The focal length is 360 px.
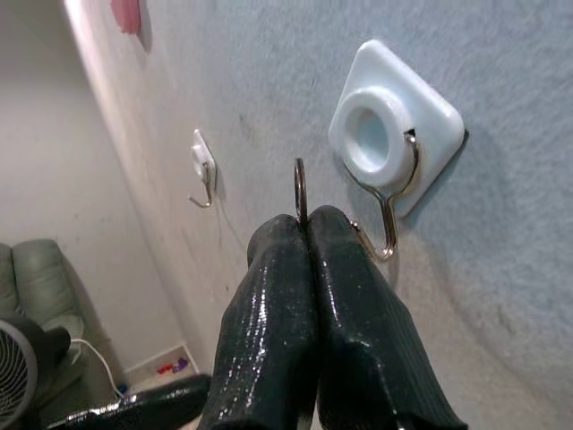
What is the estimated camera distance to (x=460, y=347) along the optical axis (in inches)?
4.56

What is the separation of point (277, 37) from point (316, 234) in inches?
3.79

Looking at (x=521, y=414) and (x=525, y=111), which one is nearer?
(x=525, y=111)

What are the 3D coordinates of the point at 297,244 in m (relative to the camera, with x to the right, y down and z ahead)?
(0.003, 0.008, 0.079)

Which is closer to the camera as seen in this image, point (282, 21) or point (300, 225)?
point (300, 225)

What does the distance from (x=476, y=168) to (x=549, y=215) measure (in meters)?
0.019

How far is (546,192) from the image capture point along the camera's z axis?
0.255 ft

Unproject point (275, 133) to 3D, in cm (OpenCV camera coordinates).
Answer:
(-0.4, -3.7, 18.1)

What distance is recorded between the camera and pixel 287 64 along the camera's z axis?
0.149 metres

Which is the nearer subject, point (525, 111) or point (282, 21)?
point (525, 111)

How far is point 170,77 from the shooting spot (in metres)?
0.336

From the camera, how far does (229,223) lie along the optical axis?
321 millimetres

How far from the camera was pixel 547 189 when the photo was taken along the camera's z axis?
0.254ft

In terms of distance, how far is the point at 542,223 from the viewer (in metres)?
0.081

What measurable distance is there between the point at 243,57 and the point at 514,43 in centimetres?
13.6

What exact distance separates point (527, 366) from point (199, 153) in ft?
0.862

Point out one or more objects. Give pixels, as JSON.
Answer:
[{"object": "key ring", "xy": [301, 189]}]

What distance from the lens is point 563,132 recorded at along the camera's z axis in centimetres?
7.1
